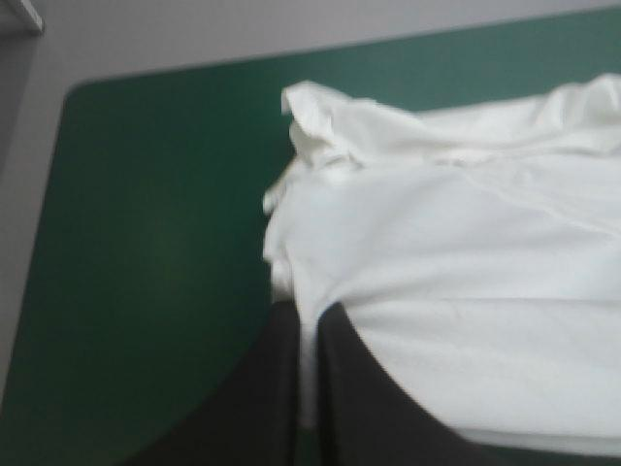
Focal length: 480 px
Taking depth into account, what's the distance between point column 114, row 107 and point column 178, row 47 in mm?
about 1364 mm
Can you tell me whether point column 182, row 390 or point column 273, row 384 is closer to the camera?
point column 273, row 384
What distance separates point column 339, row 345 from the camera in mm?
about 93 mm
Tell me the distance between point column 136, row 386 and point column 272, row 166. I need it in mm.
about 275 mm
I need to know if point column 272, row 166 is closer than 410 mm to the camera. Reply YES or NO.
NO
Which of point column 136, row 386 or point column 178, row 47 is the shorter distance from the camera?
point column 136, row 386
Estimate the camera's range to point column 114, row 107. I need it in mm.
about 649 mm
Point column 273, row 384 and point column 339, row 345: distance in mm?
about 18 mm
